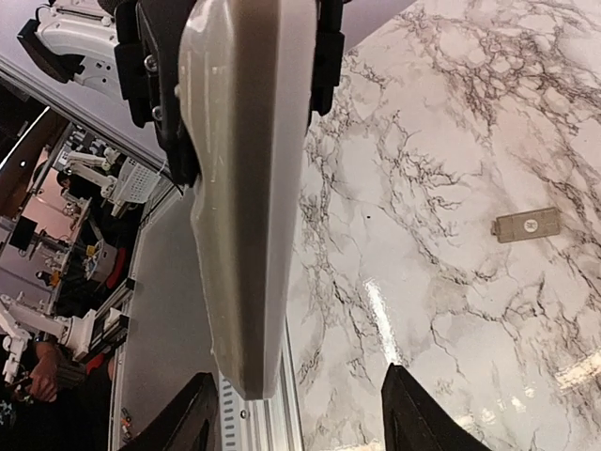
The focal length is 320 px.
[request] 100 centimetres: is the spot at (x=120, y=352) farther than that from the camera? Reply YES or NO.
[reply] NO.
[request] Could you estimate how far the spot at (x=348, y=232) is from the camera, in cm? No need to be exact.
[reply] That's 35 centimetres.
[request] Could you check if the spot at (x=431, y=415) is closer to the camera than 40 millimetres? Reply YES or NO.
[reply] NO.
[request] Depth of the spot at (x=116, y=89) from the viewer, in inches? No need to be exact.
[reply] I'd say 15 inches.
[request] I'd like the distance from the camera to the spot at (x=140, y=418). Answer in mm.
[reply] Its depth is about 479 millimetres.
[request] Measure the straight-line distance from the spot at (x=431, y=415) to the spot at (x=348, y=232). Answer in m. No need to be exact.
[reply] I get 0.29 metres.
